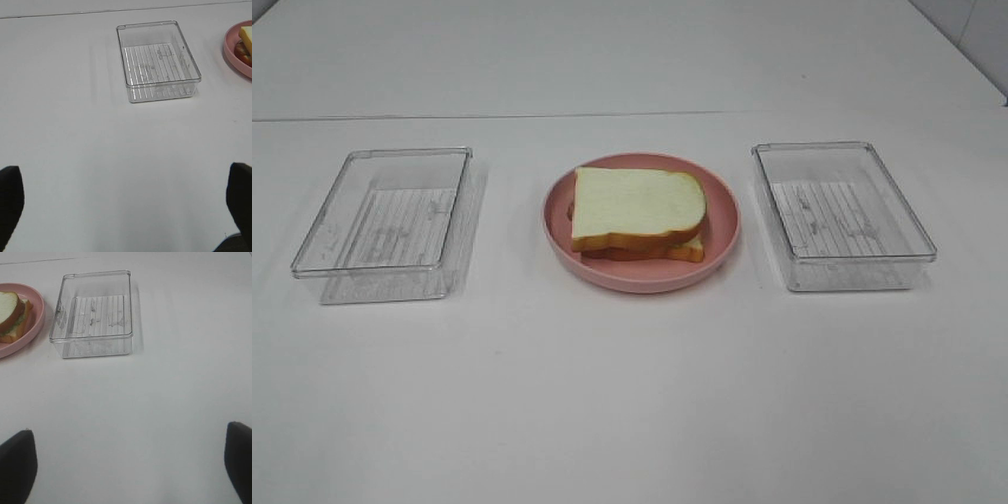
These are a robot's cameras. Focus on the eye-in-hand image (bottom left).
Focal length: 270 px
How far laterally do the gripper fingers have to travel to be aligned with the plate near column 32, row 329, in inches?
6.1 in to the left

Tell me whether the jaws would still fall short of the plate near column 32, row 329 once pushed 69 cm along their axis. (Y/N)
N

